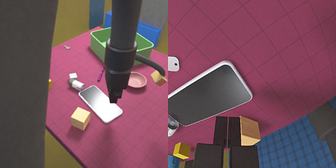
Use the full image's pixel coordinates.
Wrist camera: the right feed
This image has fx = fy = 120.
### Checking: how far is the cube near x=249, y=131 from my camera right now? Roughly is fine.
0.19 metres.

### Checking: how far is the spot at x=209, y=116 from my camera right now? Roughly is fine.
0.18 metres.

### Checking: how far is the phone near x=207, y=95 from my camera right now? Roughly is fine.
0.15 metres.

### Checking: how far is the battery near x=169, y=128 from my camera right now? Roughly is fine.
0.17 metres.

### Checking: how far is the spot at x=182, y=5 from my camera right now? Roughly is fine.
0.09 metres.

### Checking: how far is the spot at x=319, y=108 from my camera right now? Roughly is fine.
0.33 metres.

